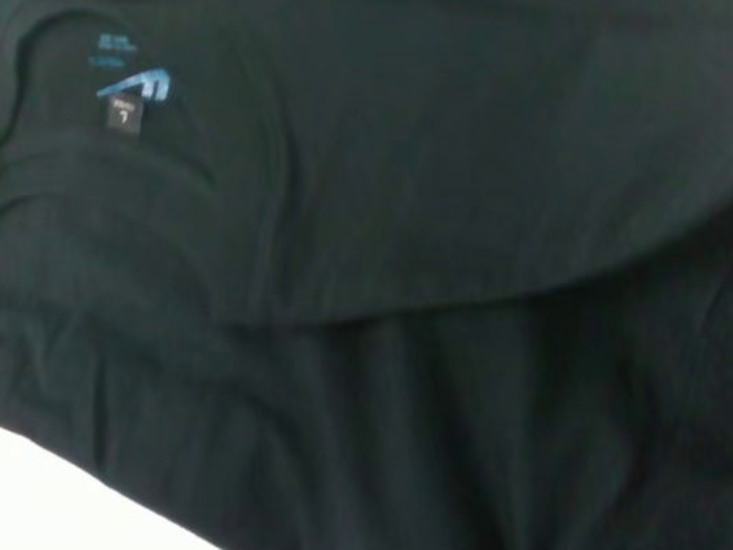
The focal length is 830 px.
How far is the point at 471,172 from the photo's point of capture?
0.235m

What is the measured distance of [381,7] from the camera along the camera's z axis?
0.831ft

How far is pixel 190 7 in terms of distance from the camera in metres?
0.303

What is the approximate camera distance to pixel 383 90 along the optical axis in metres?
0.250

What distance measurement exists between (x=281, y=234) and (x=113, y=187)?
3.42 inches

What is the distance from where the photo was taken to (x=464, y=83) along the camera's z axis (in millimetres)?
237

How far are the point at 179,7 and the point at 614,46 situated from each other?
0.543 feet

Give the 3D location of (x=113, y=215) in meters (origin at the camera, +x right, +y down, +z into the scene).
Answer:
(-0.096, -0.023, 0.314)

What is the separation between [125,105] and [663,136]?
0.199 meters

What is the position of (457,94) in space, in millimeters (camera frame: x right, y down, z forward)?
(26, -52, 238)

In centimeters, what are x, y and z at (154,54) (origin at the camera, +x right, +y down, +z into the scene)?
(-7.9, -8.3, 31.0)

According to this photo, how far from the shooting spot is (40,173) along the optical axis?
33.9 cm

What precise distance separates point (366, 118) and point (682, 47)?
9.1cm

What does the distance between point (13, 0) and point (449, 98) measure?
0.229 meters

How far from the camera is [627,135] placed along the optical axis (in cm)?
21.2

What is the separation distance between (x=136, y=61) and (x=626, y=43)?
18.6cm

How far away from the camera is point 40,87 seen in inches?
13.72

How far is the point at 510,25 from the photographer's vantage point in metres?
0.230
